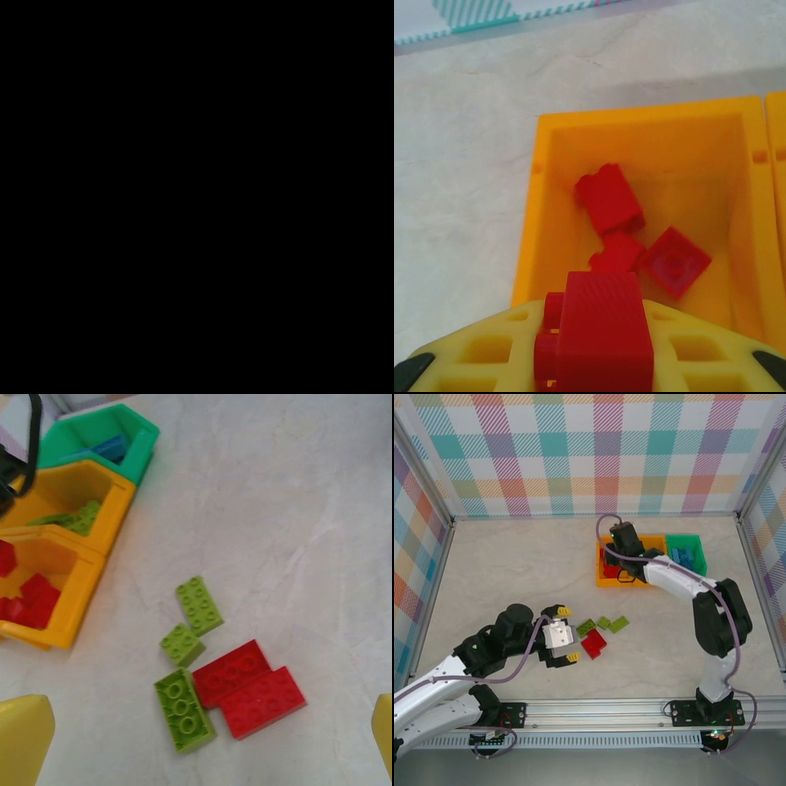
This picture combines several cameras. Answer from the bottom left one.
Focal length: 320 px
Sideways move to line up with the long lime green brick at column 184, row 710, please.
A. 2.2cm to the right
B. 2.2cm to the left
B
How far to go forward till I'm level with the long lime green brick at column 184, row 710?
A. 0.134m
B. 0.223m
A
